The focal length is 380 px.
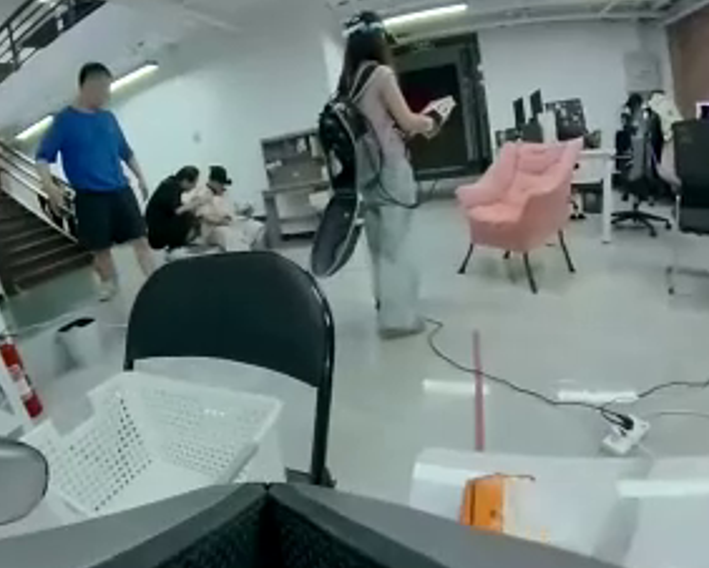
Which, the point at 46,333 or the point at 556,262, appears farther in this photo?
the point at 556,262

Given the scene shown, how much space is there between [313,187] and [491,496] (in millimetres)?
4051

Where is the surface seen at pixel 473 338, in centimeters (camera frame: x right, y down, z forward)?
(58.0, 25.6, 184.3)

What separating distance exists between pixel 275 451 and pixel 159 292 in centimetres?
37.5

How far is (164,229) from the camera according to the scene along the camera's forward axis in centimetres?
303.0

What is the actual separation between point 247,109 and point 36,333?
11.553ft

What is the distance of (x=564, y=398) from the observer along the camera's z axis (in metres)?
1.339

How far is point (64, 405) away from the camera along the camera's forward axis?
60.01 inches

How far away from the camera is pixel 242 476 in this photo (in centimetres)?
38.4

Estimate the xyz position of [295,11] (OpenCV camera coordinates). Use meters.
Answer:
(-0.541, -3.099, 3.771)

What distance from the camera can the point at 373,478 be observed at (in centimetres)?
108.5

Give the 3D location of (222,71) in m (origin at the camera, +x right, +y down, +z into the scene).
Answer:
(-1.521, -2.648, 4.138)

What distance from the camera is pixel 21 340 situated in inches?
65.41

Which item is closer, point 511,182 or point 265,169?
point 511,182

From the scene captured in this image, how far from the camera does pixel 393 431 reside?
129.0 centimetres

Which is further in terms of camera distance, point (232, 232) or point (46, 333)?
point (232, 232)

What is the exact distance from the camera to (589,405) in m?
1.274

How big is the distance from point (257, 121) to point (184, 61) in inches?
54.22

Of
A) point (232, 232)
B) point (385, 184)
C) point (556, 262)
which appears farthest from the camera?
point (232, 232)

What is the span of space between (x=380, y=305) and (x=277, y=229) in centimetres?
283.6

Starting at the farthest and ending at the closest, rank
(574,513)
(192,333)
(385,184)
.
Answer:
(385,184) → (192,333) → (574,513)

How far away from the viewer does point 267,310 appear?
565 mm

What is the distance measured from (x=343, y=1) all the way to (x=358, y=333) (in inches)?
171.22
